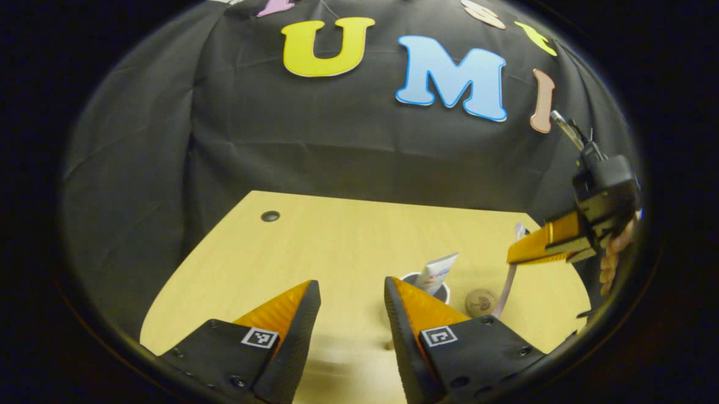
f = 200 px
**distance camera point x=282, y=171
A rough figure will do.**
Approx. 26 inches.

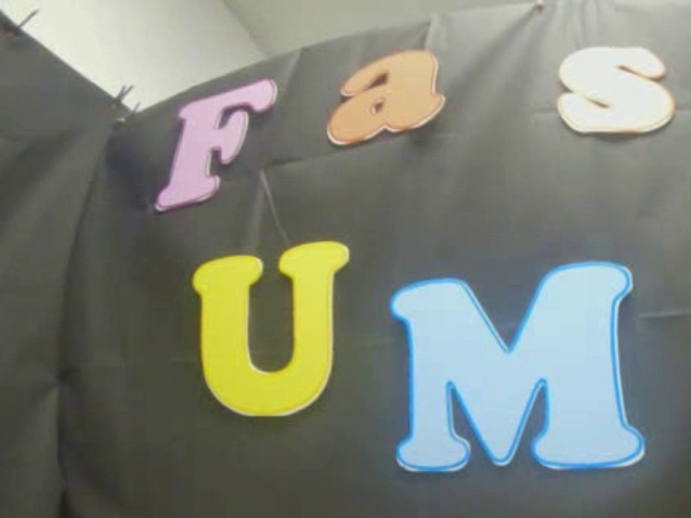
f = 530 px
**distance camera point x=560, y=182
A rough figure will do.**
Approx. 28 inches.

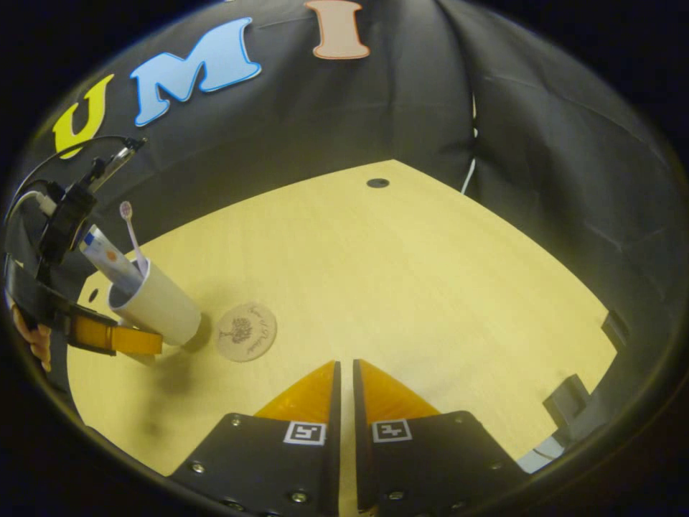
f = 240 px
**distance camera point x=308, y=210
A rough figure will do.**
Approx. 19 inches.

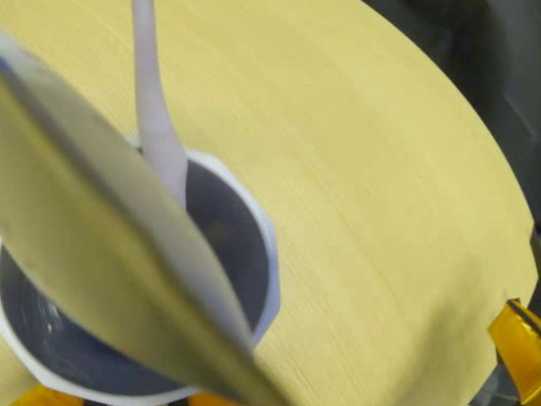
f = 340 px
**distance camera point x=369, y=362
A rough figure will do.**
Approx. 9 inches.

